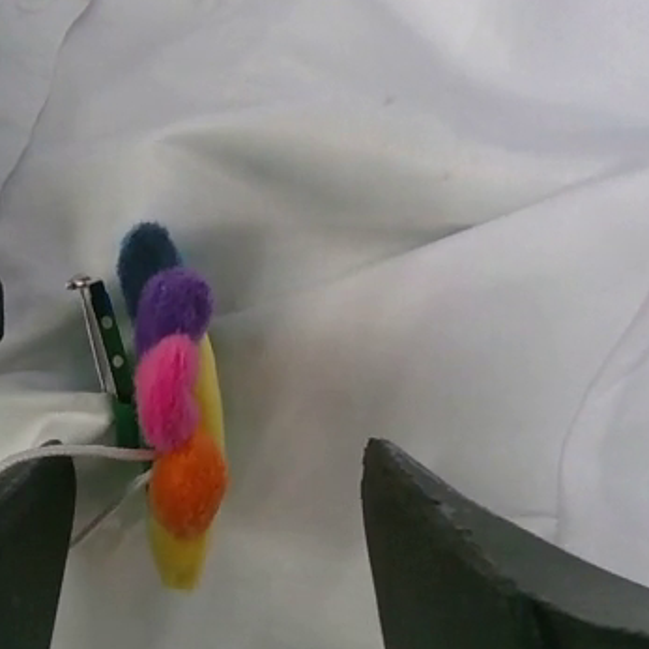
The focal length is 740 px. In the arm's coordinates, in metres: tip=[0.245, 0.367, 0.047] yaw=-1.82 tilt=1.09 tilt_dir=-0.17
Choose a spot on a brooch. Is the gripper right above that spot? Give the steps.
Brooch: pixel (171, 408)
Spot straight below the gripper: (217, 455)
Offset right in the picture ~ -0.003 m
Offset up in the picture ~ 0.005 m
Picture right, in the arm's axes = (cos(yaw), sin(yaw)) = (cos(-1.82), sin(-1.82)) = (-0.247, -0.969)
Picture up, in the arm's axes = (-sin(yaw), cos(yaw)) = (0.969, -0.247)
Move = offset right * picture right + offset up * picture up = -0.003 * (-0.247, -0.969) + 0.005 * (0.969, -0.247) = (0.006, 0.002) m
New position = tip + move = (0.245, 0.367) + (0.006, 0.002) = (0.251, 0.369) m
Length of the move = sqrt(0.006**2 + 0.002**2) = 0.006 m
Lined up (within 0.02 m)? 0.006 < 0.02, so yes
